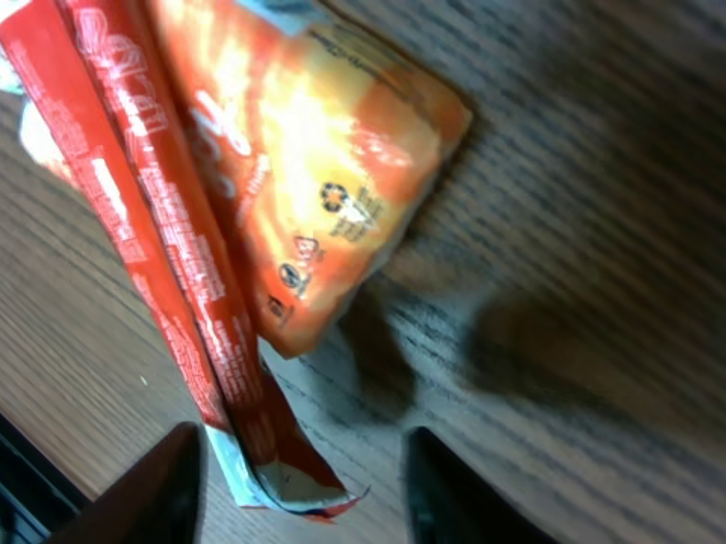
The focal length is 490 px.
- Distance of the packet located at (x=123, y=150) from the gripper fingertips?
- roughly 6 cm
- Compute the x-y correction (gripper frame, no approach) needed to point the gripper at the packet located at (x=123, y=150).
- left: 3 cm; up: 6 cm
